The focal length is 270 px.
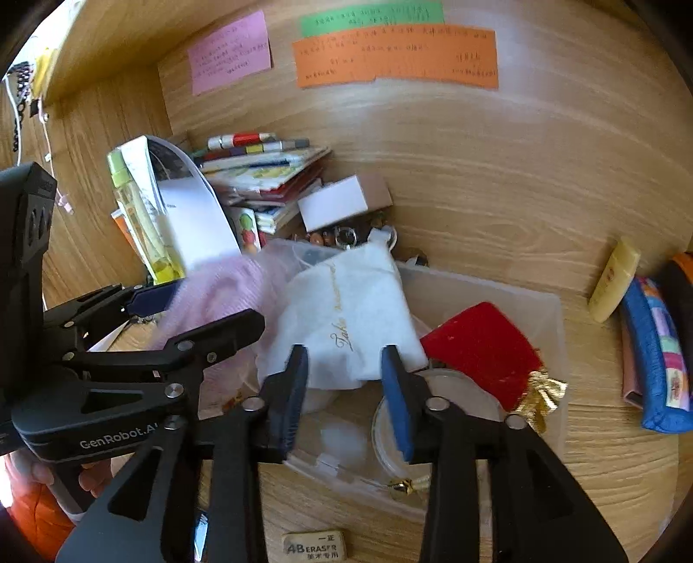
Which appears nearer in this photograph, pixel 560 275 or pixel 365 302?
pixel 365 302

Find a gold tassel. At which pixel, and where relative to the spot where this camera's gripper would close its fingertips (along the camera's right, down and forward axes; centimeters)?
[538,403], offset (9.0, 1.8, -3.9)

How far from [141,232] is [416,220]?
33.2 cm

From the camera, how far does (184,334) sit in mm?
101

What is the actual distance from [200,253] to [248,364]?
0.21m

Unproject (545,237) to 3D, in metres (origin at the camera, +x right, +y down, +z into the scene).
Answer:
(0.224, -0.054, 0.230)

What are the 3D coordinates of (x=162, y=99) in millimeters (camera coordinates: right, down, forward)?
(-298, -310, 283)

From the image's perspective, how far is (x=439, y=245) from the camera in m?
0.30

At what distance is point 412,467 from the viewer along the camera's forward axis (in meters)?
0.10

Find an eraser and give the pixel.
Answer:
[314, 548]

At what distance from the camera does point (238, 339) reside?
0.12 meters

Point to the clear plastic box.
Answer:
(550, 312)

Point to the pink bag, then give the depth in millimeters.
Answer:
(217, 286), 158 millimeters

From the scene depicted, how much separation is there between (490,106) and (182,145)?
0.41 meters

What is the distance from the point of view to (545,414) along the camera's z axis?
8.8cm

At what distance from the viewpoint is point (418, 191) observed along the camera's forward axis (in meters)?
0.27

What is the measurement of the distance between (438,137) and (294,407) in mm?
258

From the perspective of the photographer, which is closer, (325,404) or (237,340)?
(237,340)

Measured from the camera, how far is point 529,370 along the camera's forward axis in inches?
4.10

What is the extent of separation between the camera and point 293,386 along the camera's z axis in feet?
0.28
